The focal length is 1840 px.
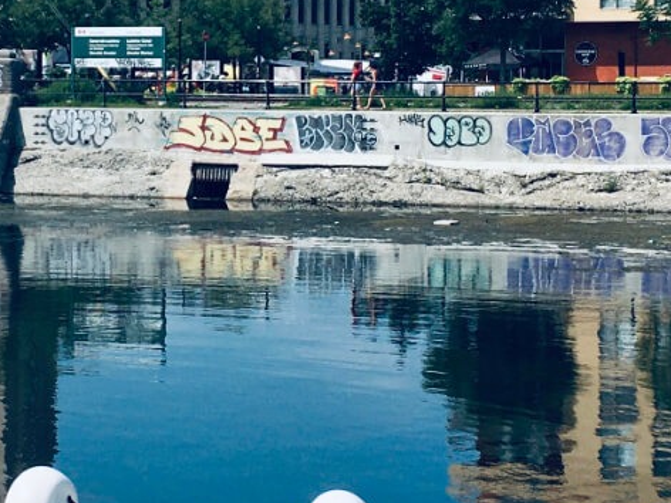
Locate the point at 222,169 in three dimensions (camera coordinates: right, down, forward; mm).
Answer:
(-4000, -2896, 65120)

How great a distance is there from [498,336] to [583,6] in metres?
45.8

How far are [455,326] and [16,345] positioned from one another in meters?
8.78

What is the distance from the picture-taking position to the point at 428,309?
39172mm

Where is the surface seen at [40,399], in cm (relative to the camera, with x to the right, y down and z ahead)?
(-460, 233, 2853)

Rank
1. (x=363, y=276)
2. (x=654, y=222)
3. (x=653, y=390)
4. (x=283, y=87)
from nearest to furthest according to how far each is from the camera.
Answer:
(x=653, y=390) < (x=363, y=276) < (x=654, y=222) < (x=283, y=87)

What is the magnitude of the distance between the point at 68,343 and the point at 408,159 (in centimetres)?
2946

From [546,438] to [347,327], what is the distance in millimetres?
10914

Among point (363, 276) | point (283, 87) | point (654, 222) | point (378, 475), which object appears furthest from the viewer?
point (283, 87)

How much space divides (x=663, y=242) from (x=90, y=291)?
17.5 metres

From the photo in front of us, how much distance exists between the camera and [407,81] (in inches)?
3114

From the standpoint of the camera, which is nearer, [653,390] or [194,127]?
[653,390]

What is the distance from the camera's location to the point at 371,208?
62.0 metres

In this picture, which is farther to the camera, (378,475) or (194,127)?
(194,127)

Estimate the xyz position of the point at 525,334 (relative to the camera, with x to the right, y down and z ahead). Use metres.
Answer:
(3.58, 1.57, 35.58)

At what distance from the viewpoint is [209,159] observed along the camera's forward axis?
6519cm

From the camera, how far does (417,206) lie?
61.6m

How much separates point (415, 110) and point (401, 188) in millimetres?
2866

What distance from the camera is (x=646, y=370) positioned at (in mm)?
31974

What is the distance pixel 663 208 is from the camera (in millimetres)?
58622

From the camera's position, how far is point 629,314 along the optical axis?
38.3m

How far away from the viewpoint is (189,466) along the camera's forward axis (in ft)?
79.4

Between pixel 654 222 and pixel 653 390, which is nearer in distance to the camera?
pixel 653 390
